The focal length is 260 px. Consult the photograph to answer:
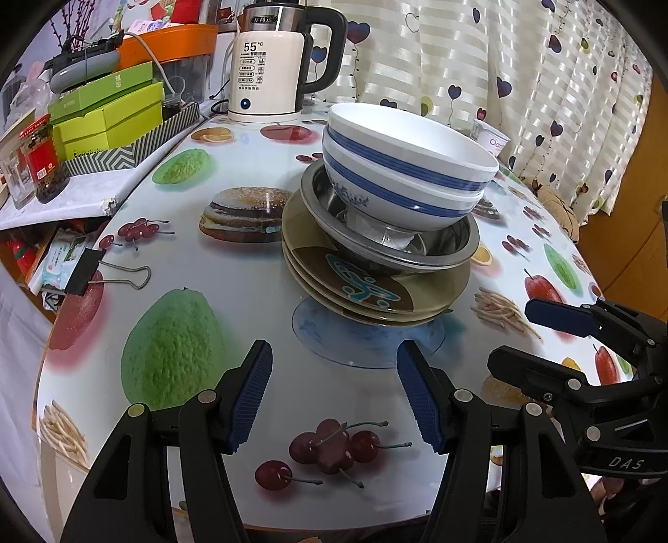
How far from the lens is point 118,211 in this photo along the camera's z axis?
0.199 m

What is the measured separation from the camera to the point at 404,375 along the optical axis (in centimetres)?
10.7

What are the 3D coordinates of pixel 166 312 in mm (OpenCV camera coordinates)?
(-114, 22, 150)

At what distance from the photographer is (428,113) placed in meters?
0.583

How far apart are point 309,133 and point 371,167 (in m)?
0.326

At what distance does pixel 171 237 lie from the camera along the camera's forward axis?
0.624 feet

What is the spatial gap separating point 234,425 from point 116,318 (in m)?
0.145

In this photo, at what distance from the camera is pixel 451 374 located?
15.7 centimetres

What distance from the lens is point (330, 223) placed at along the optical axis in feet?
0.441

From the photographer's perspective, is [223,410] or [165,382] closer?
[223,410]

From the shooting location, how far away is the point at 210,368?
0.442 ft

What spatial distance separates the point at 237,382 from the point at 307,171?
141mm

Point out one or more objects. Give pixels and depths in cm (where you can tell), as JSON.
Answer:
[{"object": "black binder clip", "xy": [90, 272]}, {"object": "white electric kettle", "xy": [267, 75], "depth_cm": 31.6}, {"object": "round tabletop", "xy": [259, 318], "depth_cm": 16.2}]

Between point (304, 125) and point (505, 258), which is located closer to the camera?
point (505, 258)

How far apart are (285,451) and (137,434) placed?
0.280 feet

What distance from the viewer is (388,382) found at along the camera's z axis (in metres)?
0.149

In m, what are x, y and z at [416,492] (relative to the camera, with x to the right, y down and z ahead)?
(0.049, 0.122, 0.105)

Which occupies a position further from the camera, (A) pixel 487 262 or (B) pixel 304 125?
(B) pixel 304 125
